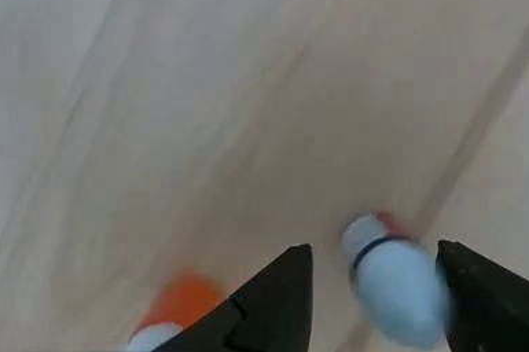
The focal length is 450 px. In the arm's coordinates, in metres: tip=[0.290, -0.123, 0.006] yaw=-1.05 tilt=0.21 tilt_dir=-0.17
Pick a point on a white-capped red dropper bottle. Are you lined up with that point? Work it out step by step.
White-capped red dropper bottle: pixel (388, 285)
Going straight down, the gripper lands at: (370, 254)
Offset right in the picture: about 0.000 m
Offset up in the picture: about -0.001 m
Picture right, in the arm's axes = (cos(yaw), sin(yaw)) = (cos(-1.05), sin(-1.05)) = (0.498, -0.867)
Picture up, in the arm's axes = (-sin(yaw), cos(yaw)) = (0.867, 0.498)
Move = offset right * picture right + offset up * picture up = 0.000 * (0.498, -0.867) + (-0.001) * (0.867, 0.498) = (-0.001, 0.000) m
Target = tip + move = (0.290, -0.123) + (-0.001, 0.000) = (0.289, -0.123) m
Length of the move = sqrt((-0.001)^2 + 0.000^2) = 0.001 m
Lined up (within 0.02 m)? 0.001 < 0.02, so yes
